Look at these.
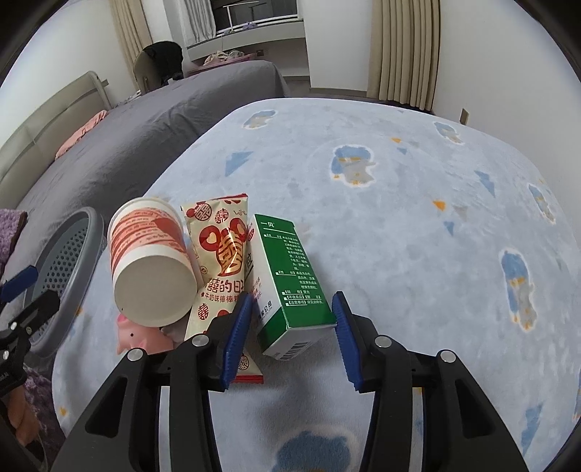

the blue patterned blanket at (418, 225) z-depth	18.3 cm
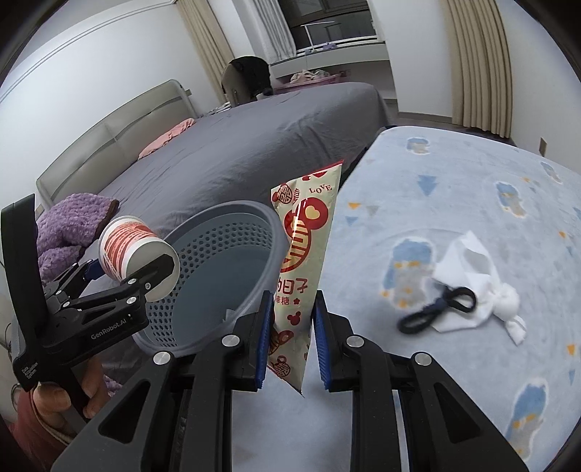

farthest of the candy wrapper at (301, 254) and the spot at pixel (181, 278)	the spot at pixel (181, 278)
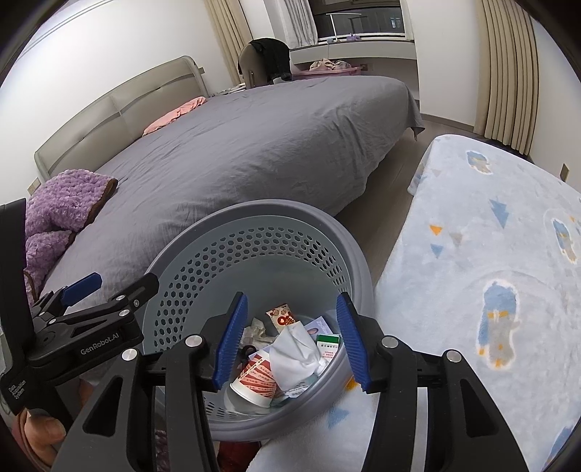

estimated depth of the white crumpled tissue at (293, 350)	30.6 cm
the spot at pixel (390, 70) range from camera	166.6 cm
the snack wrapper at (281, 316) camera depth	37.7 cm
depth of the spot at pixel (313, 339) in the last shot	36.4 cm
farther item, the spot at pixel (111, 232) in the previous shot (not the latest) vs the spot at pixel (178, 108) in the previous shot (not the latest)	the spot at pixel (178, 108) in the previous shot (not the latest)
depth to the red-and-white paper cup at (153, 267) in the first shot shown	10.3 cm
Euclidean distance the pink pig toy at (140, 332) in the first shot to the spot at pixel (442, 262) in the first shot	23.4 cm
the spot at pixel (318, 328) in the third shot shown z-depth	37.7 cm
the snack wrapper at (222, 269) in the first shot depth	12.6 cm
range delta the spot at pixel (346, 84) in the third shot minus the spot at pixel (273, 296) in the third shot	35.0 cm
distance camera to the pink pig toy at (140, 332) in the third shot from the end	11.3 cm
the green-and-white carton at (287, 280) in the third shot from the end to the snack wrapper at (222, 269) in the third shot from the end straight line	4.0 cm
